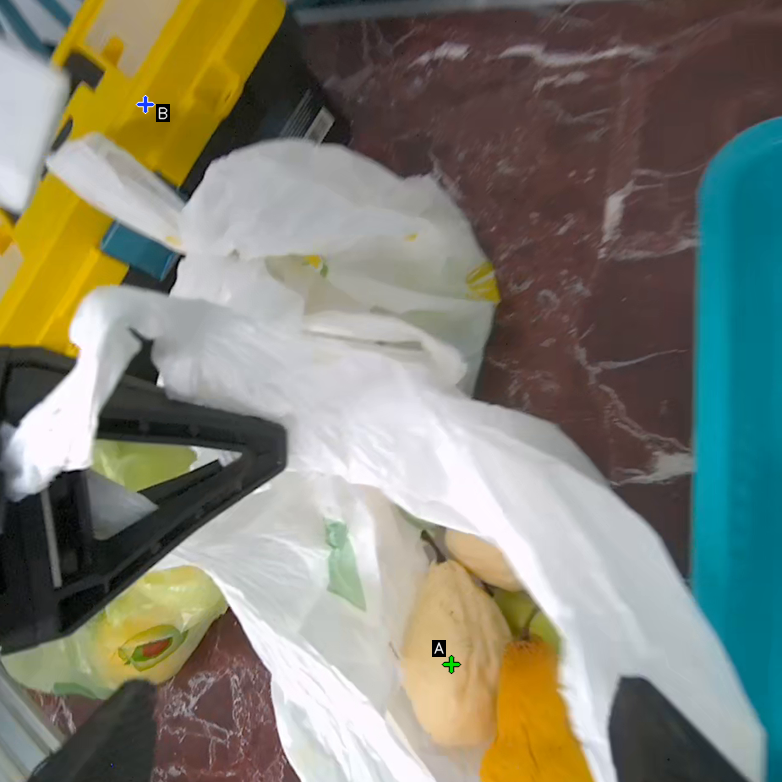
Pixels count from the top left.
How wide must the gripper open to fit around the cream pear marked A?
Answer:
1.8in
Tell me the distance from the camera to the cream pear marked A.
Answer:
9.9in
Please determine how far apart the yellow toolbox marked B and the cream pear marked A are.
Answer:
14.9in
